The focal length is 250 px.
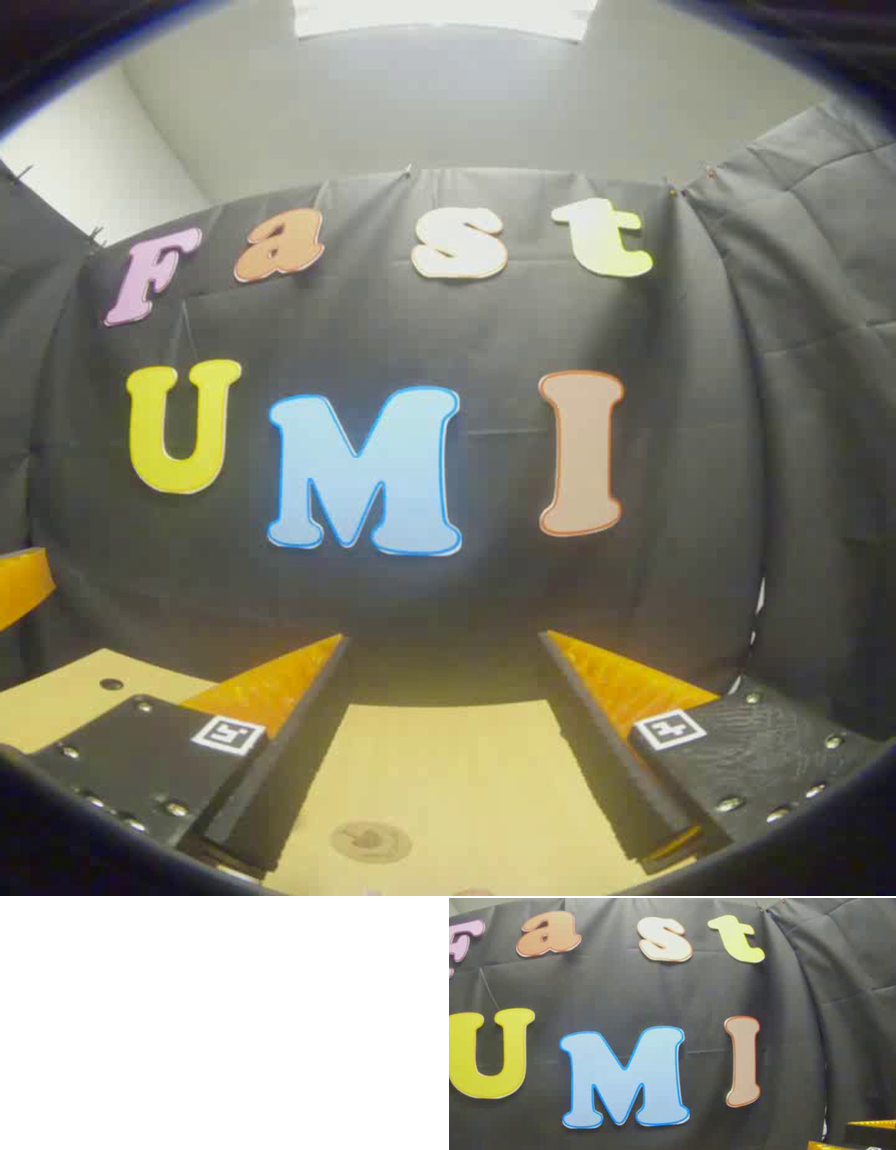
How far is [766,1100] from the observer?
0.816m

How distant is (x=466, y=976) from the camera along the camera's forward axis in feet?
1.930

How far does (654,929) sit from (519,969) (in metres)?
0.499

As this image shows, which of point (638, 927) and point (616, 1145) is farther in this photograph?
point (638, 927)

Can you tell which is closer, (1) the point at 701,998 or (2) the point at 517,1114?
(2) the point at 517,1114

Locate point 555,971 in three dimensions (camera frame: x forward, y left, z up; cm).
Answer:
(69.6, 35.5, 20.0)

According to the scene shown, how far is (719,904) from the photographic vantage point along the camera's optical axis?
3.318 feet

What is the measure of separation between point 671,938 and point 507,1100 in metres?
0.834

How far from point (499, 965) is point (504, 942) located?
11.2 centimetres

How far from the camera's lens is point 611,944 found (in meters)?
0.778

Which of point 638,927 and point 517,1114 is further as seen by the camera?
point 638,927

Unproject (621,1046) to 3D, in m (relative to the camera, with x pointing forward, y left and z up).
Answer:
(0.718, 0.152, -0.076)

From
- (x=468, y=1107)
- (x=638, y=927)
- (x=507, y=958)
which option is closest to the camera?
(x=468, y=1107)

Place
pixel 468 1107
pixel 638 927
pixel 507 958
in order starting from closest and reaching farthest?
1. pixel 468 1107
2. pixel 507 958
3. pixel 638 927

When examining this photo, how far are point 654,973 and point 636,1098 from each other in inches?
17.96

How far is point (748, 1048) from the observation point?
83.9 cm

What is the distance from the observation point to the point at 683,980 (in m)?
0.831

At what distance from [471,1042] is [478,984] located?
0.222 metres

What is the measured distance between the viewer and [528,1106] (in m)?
0.581

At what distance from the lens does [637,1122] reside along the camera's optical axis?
26.64 inches

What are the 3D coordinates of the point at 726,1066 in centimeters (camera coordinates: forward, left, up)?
(81.5, -19.0, -15.4)

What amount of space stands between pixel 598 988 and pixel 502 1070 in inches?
16.29

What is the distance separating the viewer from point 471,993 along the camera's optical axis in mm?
584
